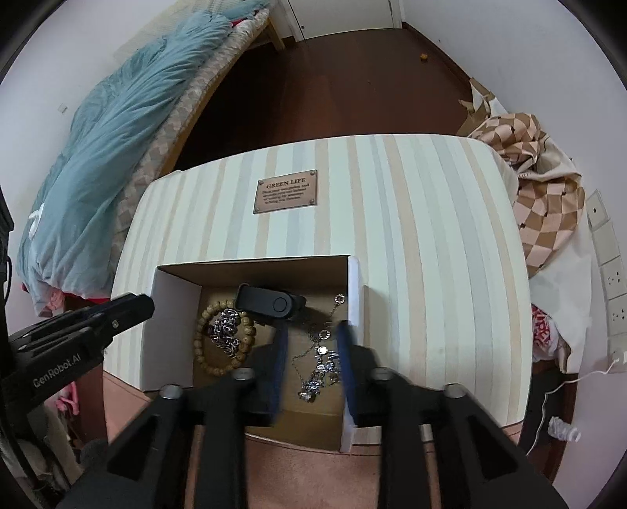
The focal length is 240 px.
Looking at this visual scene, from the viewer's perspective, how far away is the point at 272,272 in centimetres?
17.8

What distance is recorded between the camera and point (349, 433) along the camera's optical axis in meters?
0.110

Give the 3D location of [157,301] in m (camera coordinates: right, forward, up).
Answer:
(-0.140, 0.186, -0.032)

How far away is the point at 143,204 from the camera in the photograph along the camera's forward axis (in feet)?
1.153

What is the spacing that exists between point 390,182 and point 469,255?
107 mm

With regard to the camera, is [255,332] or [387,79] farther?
[387,79]

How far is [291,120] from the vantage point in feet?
3.175

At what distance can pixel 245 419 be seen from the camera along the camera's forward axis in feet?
0.212

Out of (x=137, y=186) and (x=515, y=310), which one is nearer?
(x=515, y=310)

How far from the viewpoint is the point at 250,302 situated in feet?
0.566

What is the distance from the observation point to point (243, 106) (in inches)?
44.68

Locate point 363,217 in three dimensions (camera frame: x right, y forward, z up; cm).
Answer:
(5.0, 22.6, 4.7)

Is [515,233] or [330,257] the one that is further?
[515,233]

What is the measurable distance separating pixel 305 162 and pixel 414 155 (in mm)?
127

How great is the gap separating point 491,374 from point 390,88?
1.242m

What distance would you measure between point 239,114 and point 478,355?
1.440 meters

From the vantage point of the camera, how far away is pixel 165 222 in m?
0.311
